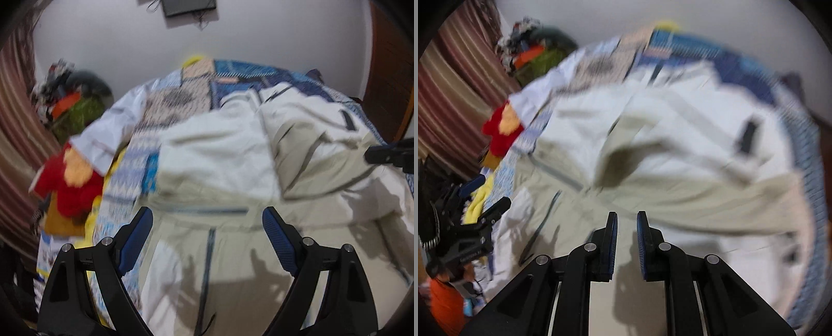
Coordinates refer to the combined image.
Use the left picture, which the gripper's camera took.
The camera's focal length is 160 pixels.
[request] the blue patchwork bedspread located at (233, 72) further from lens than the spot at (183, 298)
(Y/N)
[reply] Y.
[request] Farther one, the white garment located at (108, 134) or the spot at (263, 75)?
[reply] Looks like the spot at (263, 75).
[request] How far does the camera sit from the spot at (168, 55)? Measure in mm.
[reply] 1095 millimetres, roughly.
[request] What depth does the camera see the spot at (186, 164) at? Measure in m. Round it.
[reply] Looks like 0.30 metres.
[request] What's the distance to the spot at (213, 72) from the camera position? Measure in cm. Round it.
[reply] The spot at (213, 72) sits about 54 centimetres away.
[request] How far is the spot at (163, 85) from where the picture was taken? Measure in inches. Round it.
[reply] The depth is 22 inches.
